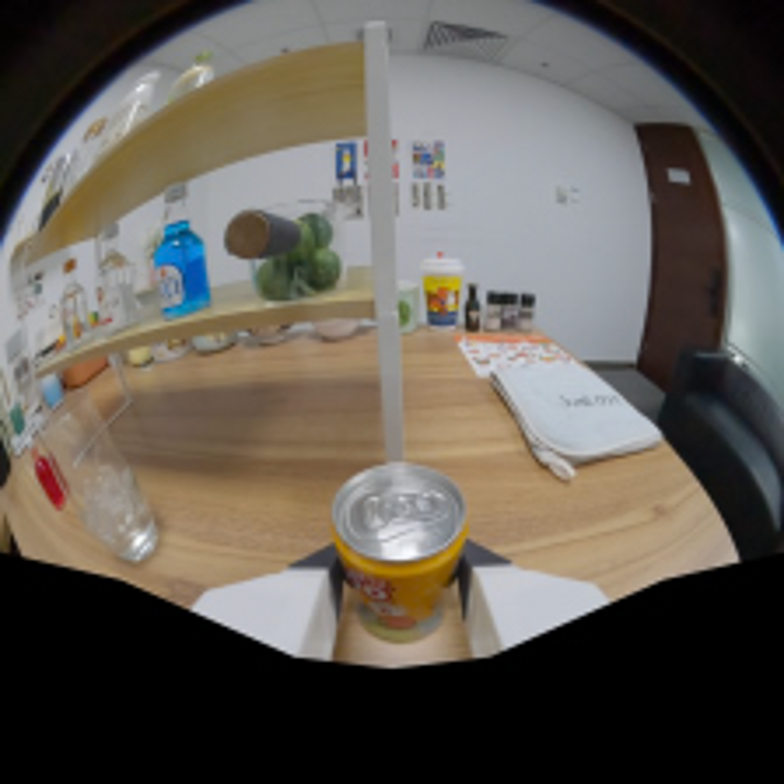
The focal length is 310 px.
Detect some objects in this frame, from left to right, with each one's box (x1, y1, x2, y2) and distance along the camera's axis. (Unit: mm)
1. wooden shelf: [35, 266, 374, 378]; 166 mm
2. blue liquid bottle: [154, 182, 210, 318]; 146 mm
3. green fruit: [256, 256, 294, 301]; 145 mm
4. green fruit: [287, 220, 315, 266]; 141 mm
5. green fruit: [301, 214, 332, 248]; 140 mm
6. green fruit: [304, 248, 343, 290]; 153 mm
7. spice jar: [483, 290, 504, 332]; 582 mm
8. white cloth bag: [490, 360, 662, 480]; 296 mm
9. spice jar: [500, 294, 518, 332]; 584 mm

